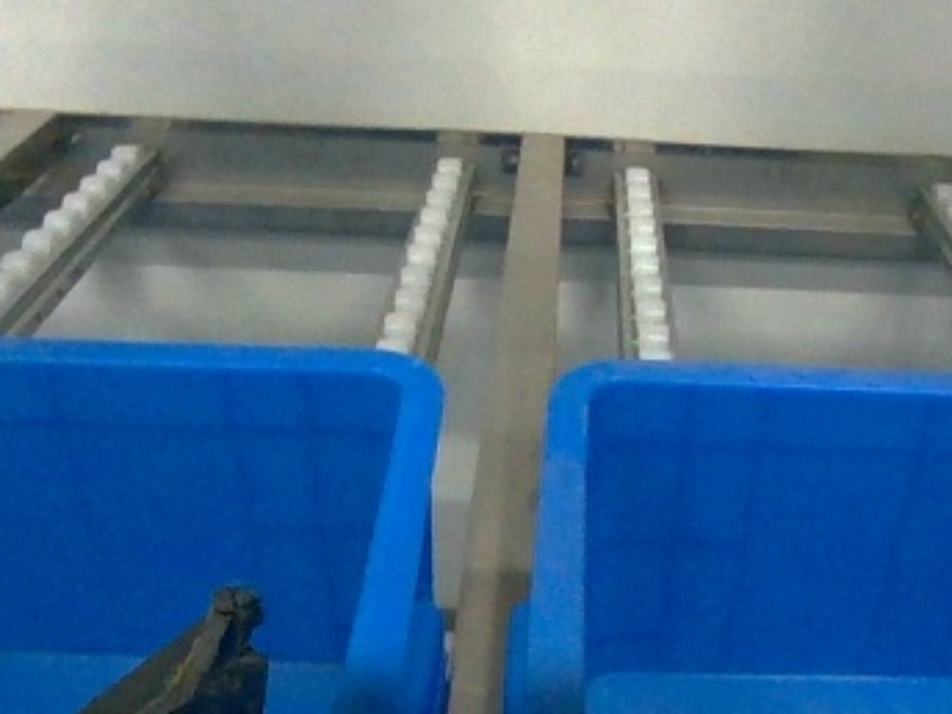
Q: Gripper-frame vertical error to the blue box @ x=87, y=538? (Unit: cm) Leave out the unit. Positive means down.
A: 19.7
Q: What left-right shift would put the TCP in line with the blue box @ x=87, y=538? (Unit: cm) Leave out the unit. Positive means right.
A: -22.2
